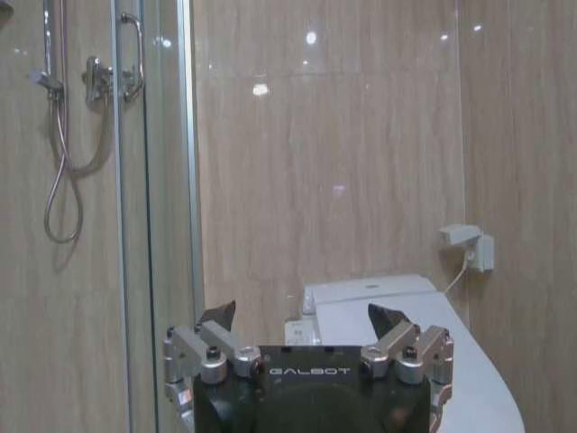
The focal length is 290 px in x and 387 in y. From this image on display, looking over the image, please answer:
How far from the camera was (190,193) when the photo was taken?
1.048m

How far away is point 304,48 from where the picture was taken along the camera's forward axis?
113.0 centimetres

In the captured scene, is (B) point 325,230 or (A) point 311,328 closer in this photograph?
(A) point 311,328

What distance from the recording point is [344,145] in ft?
3.679

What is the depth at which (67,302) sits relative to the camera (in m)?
1.003

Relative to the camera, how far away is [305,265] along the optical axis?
1.096 metres

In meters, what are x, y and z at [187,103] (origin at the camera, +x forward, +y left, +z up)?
(1.034, 0.366, 0.324)

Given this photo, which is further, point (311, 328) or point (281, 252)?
point (281, 252)

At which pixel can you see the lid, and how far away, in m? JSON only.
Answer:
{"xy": [469, 379], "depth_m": 0.633}

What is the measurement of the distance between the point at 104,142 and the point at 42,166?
0.215 meters

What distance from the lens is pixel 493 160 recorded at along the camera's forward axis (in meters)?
0.984

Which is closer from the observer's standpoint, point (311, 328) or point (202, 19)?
point (311, 328)

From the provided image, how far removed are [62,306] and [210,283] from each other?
19.62 inches

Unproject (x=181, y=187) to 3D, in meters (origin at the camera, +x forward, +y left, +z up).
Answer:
(1.021, 0.383, 0.098)

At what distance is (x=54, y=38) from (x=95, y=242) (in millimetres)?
528

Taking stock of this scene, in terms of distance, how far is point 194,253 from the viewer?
1.055 metres

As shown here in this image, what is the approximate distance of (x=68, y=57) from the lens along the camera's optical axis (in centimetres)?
101.0

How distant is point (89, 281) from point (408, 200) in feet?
3.872
